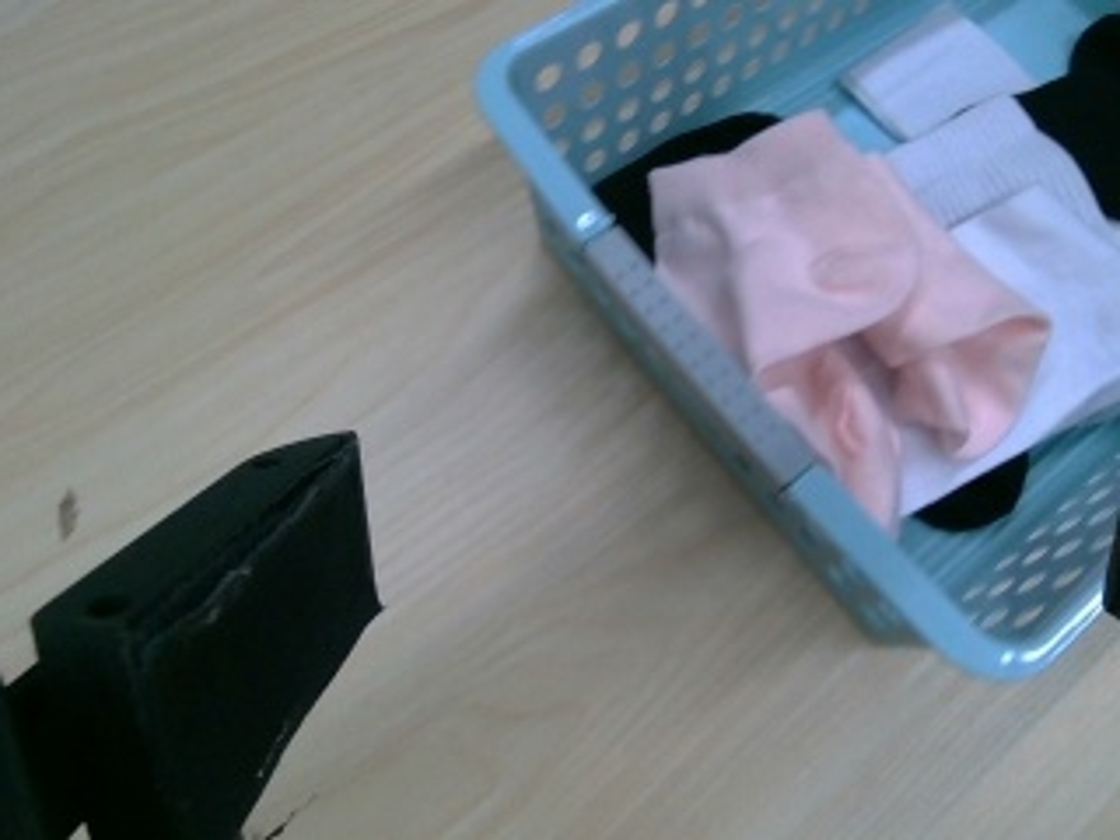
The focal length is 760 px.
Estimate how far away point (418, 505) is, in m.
0.251
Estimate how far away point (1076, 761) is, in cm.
23.9
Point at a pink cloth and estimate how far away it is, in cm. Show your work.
Pixel: (876, 330)
Edges: (726, 155), (988, 451)
Apparent size = √((988 − 726)² + (451 − 155)²) = 395 px
Real size ≈ 13.0 cm
Depth = focal length × real size / apparent size = 760 × 13.0 / 395 = 25.0 cm
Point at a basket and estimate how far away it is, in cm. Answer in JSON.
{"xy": [635, 68], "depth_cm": 25.1}
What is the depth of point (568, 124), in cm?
25.0
